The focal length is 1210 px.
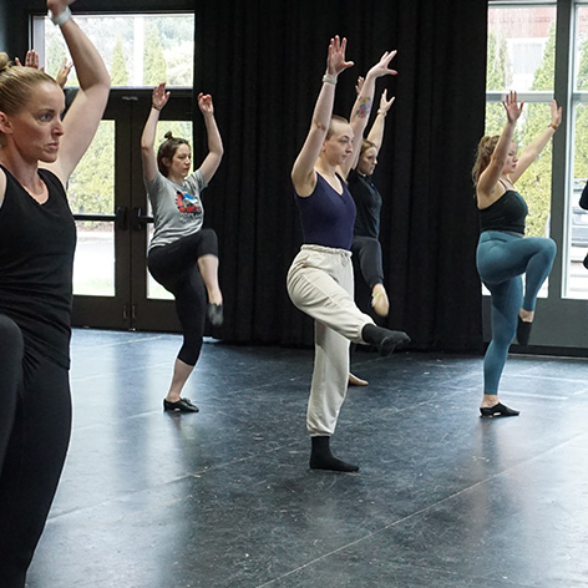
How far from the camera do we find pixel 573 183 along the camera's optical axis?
375 inches

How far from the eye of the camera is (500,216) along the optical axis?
6.49m

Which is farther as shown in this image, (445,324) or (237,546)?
(445,324)

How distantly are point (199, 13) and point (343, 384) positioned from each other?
5661 millimetres

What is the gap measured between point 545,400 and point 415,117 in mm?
3064

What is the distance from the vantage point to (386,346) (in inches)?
181

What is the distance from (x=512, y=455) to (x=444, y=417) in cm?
99

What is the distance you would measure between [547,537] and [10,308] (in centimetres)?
246

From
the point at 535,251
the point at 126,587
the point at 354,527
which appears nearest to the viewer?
the point at 126,587

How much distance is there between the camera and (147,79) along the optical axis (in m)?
10.7

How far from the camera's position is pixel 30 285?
2.52 meters

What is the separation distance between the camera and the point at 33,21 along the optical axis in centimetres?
1099

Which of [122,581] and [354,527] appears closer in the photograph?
[122,581]

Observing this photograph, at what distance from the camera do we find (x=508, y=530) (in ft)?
14.3

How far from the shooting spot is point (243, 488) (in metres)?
4.97

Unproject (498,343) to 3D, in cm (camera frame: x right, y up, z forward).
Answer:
(111, -27, 656)

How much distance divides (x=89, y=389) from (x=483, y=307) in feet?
11.9

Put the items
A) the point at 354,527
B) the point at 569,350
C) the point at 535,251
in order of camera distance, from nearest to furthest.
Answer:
the point at 354,527
the point at 535,251
the point at 569,350

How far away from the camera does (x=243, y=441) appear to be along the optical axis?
19.4ft

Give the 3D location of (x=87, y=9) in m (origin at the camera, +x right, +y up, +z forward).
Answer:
(-1.81, 2.50, 10.72)

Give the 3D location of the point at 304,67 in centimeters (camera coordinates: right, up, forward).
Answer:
(9, 183, 981)

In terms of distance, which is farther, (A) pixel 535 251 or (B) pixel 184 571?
(A) pixel 535 251

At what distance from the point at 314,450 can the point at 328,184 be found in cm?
117
